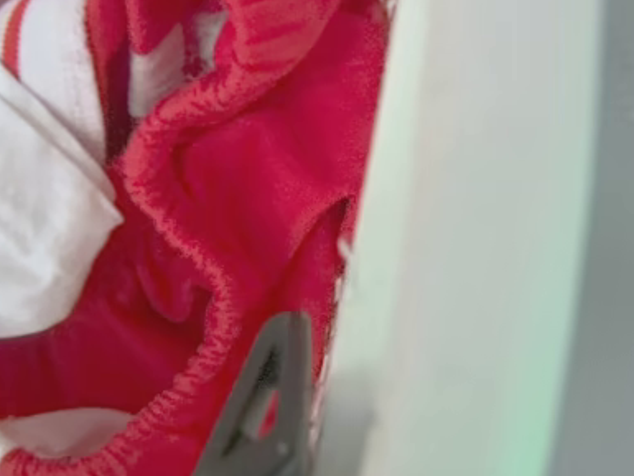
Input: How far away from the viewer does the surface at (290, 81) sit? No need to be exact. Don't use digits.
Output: one hundred seventy-five millimetres
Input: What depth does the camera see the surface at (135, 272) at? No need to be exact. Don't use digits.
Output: one hundred eighty-five millimetres
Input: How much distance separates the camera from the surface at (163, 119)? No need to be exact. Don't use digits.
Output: one hundred sixty millimetres
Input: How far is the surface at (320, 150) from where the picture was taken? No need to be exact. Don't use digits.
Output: one hundred eighty-three millimetres
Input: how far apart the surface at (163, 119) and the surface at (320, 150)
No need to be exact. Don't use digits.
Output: thirty-eight millimetres
